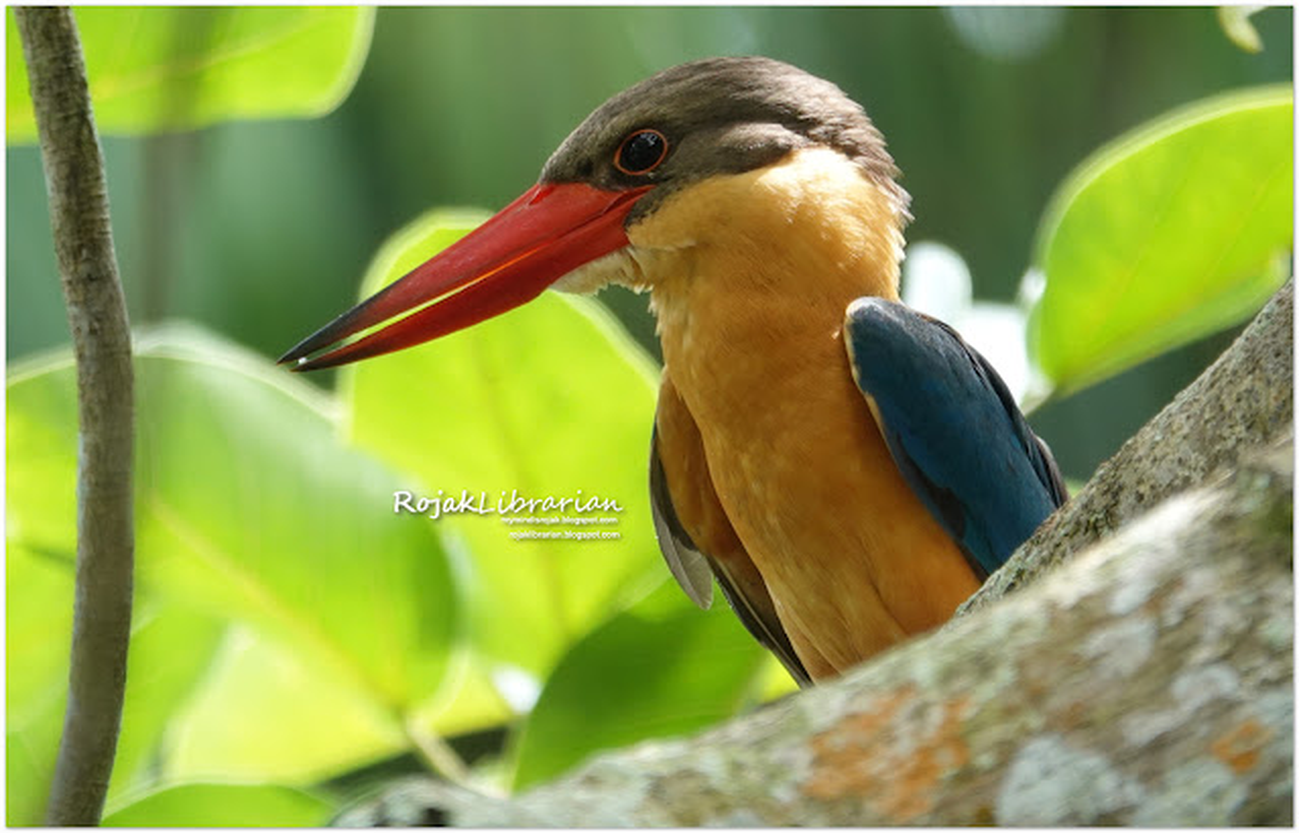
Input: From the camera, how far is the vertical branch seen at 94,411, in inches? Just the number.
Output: 18.1
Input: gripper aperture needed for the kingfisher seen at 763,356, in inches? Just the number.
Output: 3.4
